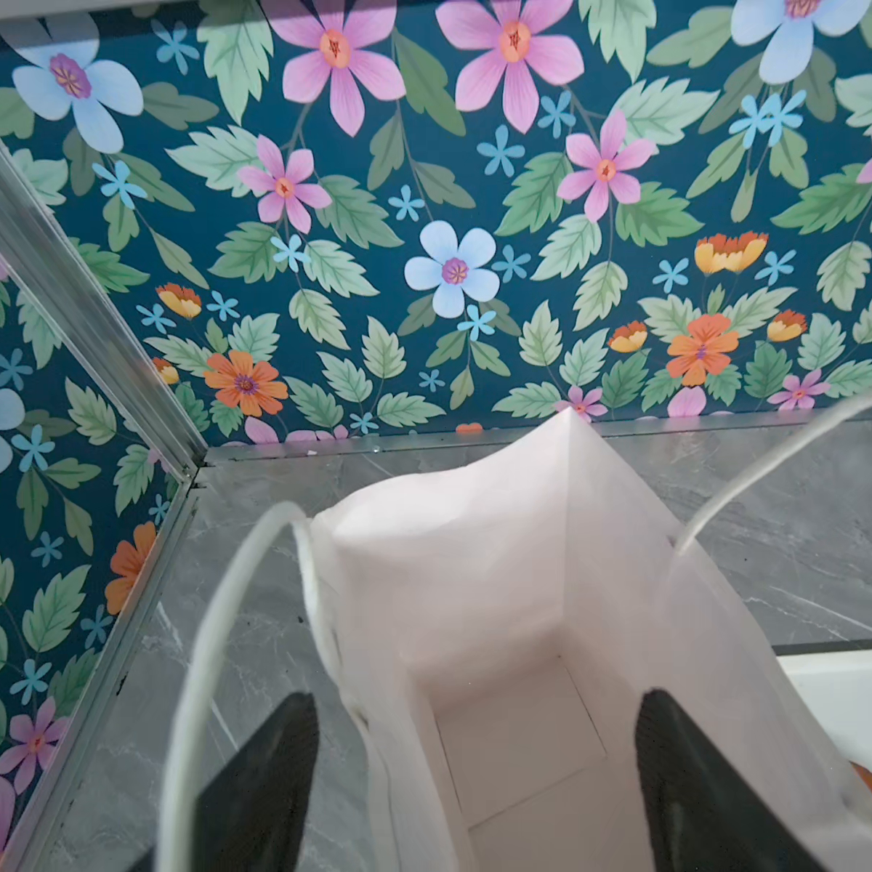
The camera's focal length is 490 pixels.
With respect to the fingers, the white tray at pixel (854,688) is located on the right.
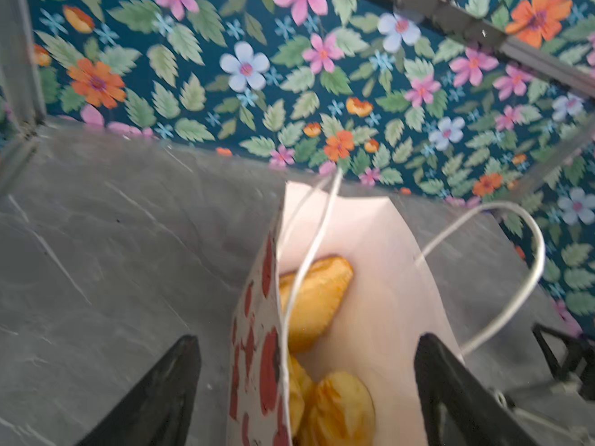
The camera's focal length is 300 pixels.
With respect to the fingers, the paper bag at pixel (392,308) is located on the right.
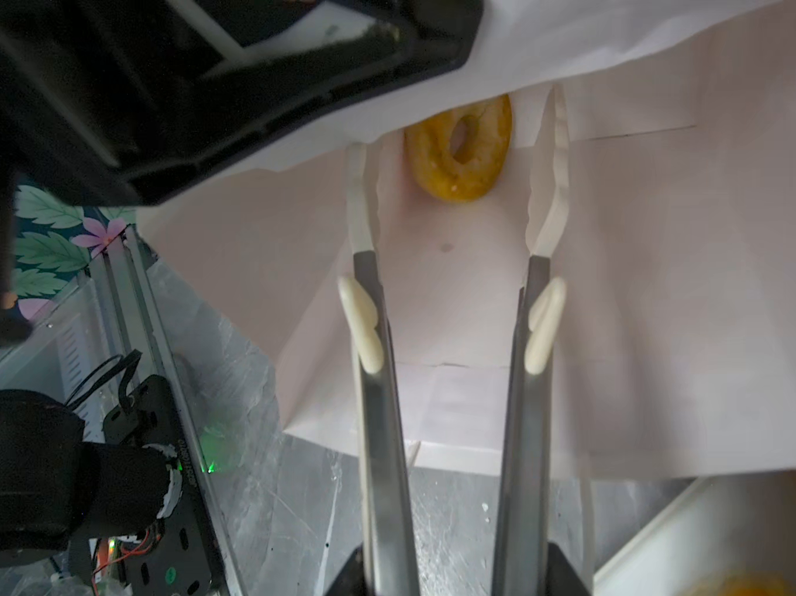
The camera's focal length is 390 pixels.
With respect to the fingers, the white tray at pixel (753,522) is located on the right.
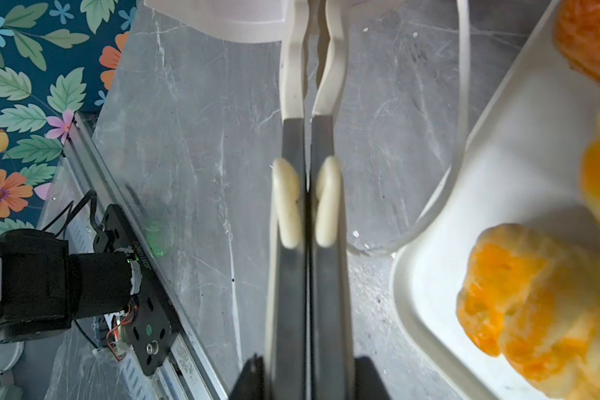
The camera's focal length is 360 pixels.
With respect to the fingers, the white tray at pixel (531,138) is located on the right.
